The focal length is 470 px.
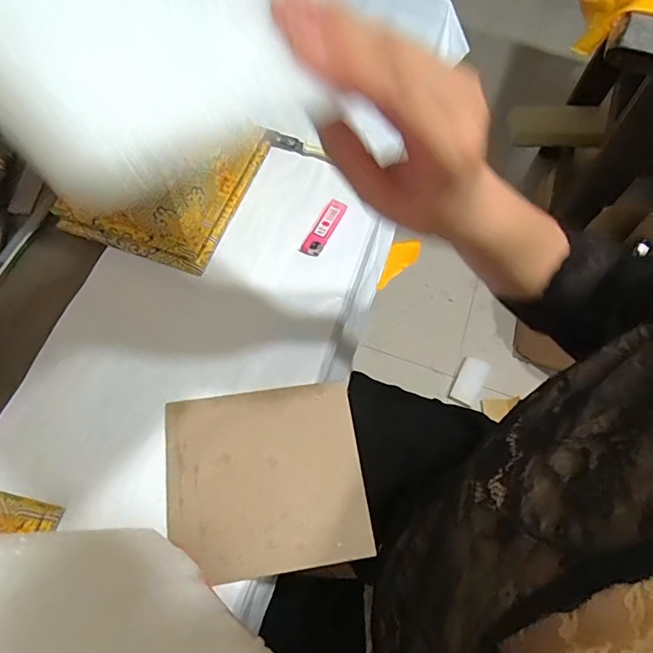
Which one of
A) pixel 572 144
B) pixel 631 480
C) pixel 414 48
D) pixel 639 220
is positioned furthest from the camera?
pixel 572 144

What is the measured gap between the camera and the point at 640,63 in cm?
72.8

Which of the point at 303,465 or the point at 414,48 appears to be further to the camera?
the point at 303,465

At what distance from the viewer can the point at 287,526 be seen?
15.78 inches

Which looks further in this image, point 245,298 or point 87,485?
point 245,298

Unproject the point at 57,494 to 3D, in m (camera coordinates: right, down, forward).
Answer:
(-0.228, 0.142, 0.399)

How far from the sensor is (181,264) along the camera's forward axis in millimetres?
494

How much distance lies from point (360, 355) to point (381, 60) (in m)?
1.076

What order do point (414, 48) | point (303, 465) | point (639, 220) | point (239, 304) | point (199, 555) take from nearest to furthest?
point (414, 48) < point (199, 555) < point (303, 465) < point (239, 304) < point (639, 220)

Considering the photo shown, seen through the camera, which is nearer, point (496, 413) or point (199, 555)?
point (199, 555)

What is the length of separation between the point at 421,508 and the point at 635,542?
213 millimetres

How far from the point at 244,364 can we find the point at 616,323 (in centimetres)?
31.8

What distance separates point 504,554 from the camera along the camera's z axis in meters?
0.261

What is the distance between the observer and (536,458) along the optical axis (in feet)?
0.909

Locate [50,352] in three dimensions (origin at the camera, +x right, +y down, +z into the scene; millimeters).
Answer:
(-254, 24, 435)

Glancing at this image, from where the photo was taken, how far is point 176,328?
0.465 meters

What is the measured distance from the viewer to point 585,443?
261 millimetres

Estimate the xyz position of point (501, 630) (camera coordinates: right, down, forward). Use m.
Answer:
(0.088, 0.152, 0.237)

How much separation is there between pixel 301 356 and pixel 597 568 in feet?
1.004

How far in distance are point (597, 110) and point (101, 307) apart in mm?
1353

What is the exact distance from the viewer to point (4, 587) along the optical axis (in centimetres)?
19.6

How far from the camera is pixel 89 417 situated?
0.429m

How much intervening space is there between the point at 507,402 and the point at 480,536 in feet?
3.266
